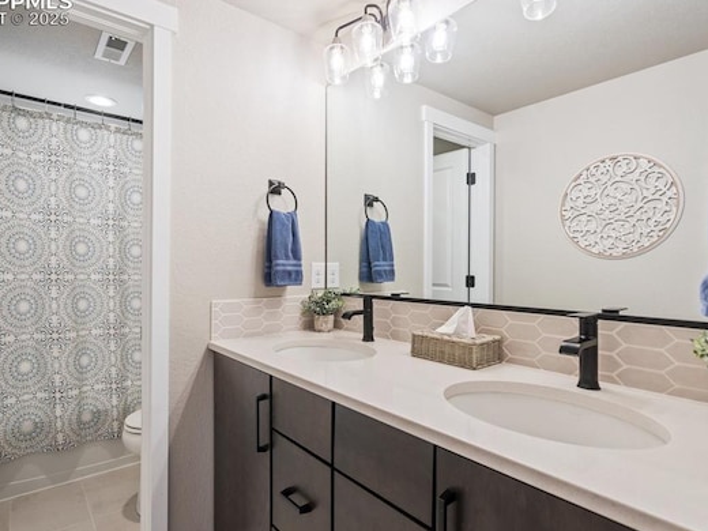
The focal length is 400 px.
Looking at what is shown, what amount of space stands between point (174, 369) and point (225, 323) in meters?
0.26

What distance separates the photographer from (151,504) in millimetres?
1439

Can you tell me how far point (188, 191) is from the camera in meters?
1.54

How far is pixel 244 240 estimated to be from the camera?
1704 mm

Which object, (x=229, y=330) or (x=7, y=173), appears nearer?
(x=229, y=330)

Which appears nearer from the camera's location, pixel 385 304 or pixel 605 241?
pixel 605 241

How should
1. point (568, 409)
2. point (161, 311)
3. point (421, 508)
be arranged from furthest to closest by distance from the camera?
point (161, 311) > point (568, 409) > point (421, 508)

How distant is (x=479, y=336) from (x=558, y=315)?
24 cm

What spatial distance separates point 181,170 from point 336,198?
0.73m

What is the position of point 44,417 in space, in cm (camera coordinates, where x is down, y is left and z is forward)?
(85, 173, 216)

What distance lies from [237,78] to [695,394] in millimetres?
1817

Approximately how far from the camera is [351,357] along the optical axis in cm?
160

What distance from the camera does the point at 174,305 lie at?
1.51 m

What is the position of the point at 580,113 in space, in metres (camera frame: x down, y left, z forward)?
(-0.41, -0.61, 1.12)

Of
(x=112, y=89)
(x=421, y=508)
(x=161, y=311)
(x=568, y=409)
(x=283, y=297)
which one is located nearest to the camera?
(x=421, y=508)

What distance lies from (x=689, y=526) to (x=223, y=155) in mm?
1665

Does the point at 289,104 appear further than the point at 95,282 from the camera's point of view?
No

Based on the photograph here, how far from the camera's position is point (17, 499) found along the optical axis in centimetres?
206

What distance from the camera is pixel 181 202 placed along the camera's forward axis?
1.52 m

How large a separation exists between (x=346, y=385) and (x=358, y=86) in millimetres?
1458

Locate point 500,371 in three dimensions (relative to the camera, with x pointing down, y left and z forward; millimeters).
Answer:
(305, -420, 1174)

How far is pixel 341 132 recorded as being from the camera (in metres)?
1.97

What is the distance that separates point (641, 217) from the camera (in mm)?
1012
